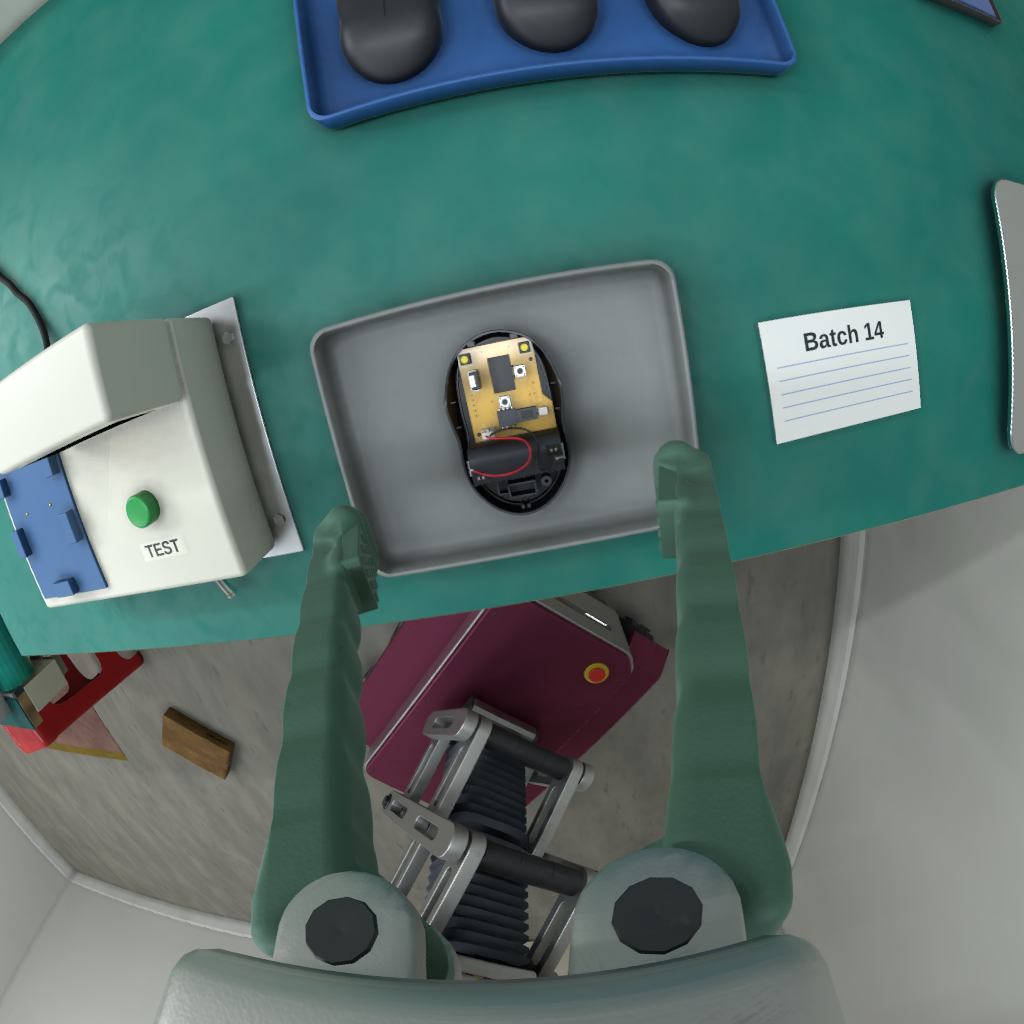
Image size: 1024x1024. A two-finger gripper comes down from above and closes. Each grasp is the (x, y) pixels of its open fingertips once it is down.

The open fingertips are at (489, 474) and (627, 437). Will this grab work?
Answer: No

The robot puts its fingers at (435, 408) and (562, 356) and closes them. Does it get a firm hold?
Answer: Yes

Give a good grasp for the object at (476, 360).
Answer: [[435, 434], [582, 411]]

